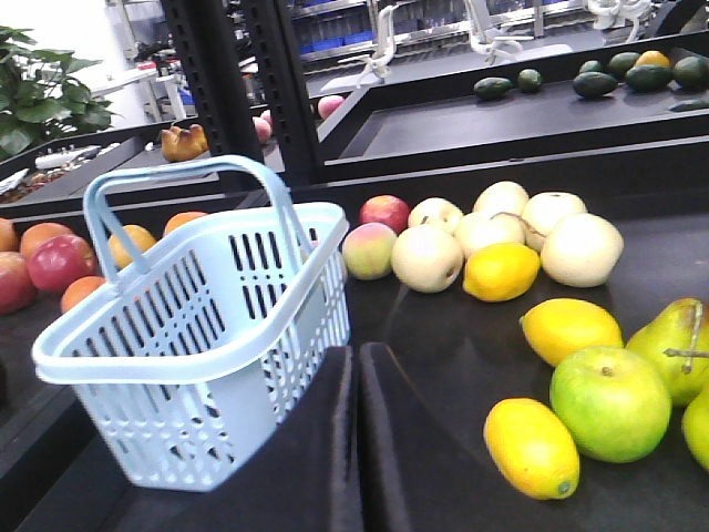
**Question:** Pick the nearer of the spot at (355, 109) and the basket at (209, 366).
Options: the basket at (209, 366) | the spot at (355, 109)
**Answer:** the basket at (209, 366)

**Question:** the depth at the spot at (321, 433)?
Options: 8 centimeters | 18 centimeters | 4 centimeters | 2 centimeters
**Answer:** 8 centimeters

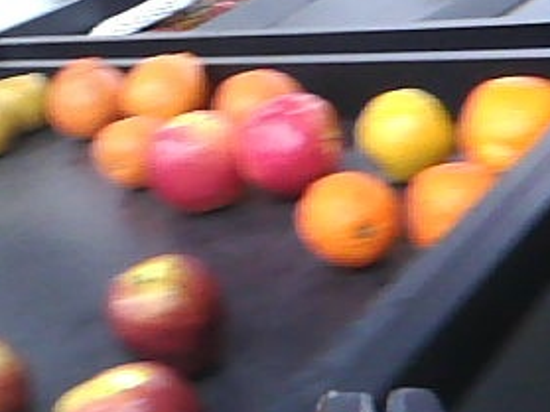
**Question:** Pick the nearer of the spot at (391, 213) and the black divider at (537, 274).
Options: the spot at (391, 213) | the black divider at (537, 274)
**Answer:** the black divider at (537, 274)

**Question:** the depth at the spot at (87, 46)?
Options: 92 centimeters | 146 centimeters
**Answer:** 146 centimeters

